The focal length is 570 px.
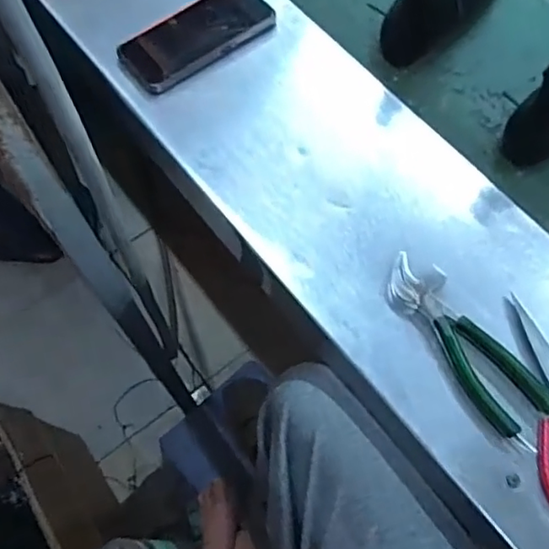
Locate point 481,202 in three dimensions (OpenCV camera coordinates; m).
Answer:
(0.203, -0.070, 0.554)

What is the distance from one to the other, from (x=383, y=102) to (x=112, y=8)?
344 millimetres

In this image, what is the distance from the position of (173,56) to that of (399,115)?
258 millimetres

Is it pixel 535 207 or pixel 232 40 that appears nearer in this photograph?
pixel 535 207

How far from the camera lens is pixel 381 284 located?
52.9 cm

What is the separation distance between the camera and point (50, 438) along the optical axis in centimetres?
103.0

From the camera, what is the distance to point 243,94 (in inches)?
24.66

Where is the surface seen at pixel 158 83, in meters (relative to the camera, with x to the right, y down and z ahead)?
(-0.125, -0.210, 0.635)

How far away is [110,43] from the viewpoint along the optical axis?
2.167ft

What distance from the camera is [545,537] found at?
43.2 cm

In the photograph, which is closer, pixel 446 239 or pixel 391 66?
pixel 446 239

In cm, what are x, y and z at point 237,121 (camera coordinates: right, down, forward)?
(-3.8, -16.1, 61.0)

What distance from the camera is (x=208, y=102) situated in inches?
24.42

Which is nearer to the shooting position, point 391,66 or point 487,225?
point 487,225

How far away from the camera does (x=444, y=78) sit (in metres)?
0.67

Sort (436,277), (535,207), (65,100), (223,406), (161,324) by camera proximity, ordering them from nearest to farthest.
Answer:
1. (65,100)
2. (436,277)
3. (535,207)
4. (161,324)
5. (223,406)

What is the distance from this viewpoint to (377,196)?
1.856 ft

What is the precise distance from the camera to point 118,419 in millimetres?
1268

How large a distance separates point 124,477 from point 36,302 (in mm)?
507

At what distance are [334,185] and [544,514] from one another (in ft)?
1.12

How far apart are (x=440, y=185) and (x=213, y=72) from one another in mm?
278

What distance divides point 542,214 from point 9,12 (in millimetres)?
499

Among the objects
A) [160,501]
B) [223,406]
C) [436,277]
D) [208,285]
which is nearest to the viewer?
[436,277]
